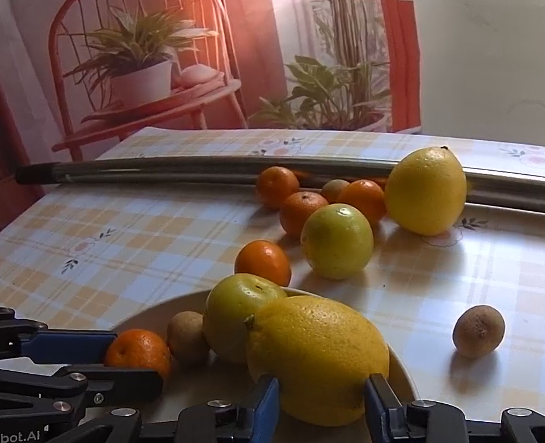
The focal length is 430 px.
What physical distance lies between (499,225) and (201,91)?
82.2 cm

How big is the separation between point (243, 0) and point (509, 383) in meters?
0.96

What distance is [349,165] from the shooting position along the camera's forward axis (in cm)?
36.9

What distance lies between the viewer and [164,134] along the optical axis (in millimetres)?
669

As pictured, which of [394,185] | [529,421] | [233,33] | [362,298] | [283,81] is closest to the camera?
[529,421]

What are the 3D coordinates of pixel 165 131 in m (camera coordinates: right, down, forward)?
(-0.173, -0.146, 0.683)

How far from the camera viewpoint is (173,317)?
0.822 feet

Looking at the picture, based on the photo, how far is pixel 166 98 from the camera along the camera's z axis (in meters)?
0.97

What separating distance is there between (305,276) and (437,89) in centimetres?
119.3

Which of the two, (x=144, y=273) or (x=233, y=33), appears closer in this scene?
(x=144, y=273)

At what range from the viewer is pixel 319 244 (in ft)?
0.90

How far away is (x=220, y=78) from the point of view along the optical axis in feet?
3.25

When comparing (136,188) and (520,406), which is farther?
(136,188)

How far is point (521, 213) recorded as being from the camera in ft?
1.01

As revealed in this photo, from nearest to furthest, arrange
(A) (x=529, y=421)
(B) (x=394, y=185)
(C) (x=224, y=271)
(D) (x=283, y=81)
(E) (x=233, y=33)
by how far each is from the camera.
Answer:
(A) (x=529, y=421) < (B) (x=394, y=185) < (C) (x=224, y=271) < (E) (x=233, y=33) < (D) (x=283, y=81)

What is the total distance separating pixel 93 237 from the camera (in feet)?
1.40

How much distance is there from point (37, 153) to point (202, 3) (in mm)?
502

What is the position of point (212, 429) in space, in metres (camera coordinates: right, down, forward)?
(-0.013, 0.042, 0.082)

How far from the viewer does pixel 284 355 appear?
0.452ft

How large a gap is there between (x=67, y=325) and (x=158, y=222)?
0.14 metres

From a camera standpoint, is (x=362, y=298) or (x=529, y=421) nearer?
(x=529, y=421)

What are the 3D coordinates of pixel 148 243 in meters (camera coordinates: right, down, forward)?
(-0.115, 0.018, 0.392)

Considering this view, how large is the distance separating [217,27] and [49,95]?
40.6cm
